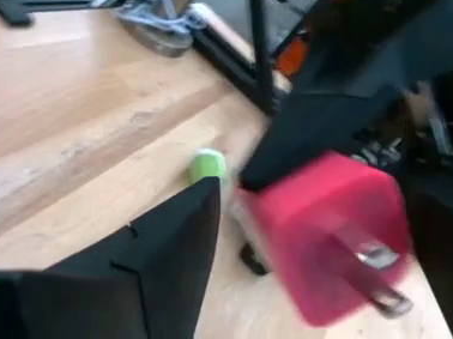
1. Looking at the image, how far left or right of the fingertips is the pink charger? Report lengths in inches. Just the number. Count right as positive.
0.1
